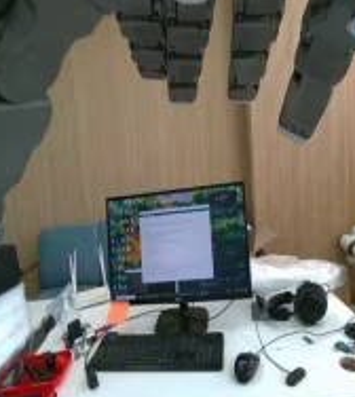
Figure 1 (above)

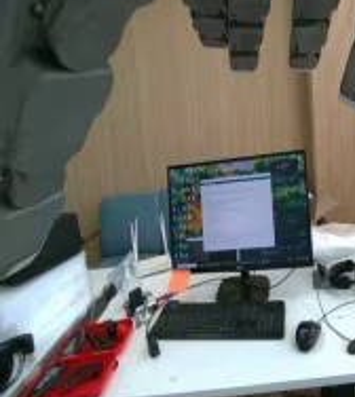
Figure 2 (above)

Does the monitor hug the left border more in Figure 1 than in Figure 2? yes
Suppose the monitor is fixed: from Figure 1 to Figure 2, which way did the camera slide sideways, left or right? left
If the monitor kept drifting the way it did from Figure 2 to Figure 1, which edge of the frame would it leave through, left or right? left
